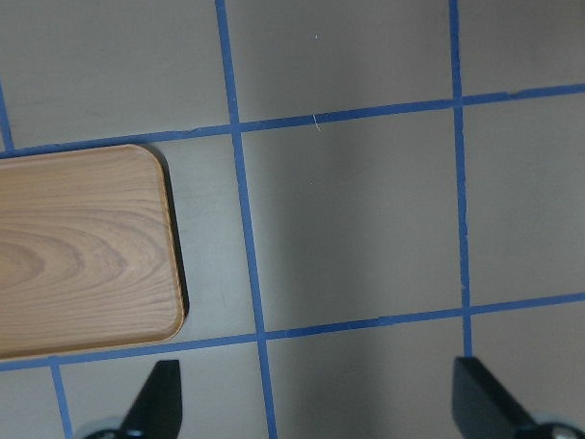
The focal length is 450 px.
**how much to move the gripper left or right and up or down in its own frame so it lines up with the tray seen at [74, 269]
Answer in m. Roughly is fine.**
0.24 m left and 0.05 m down.

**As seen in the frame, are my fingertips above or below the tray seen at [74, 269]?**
Below.

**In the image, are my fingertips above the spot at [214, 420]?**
Yes.

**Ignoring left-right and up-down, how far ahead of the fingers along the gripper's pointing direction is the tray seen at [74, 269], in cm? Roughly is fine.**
33 cm.

